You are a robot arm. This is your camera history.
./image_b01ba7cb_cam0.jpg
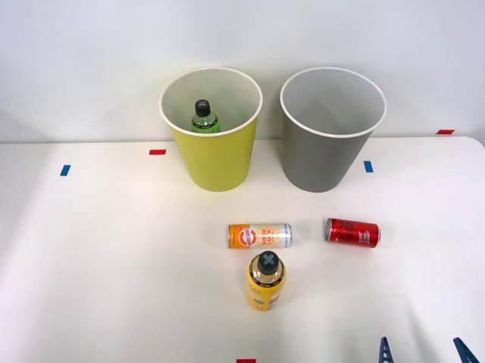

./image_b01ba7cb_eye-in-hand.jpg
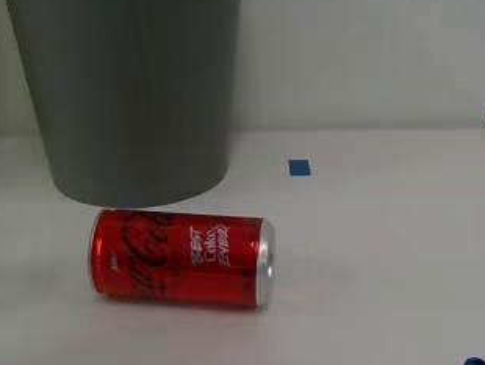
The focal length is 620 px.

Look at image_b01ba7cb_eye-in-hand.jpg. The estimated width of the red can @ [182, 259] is 5 centimeters.
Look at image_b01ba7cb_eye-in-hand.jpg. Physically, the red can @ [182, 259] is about 10 centimeters in length.
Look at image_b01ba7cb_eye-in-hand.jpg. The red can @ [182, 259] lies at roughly 35 centimeters from the camera.
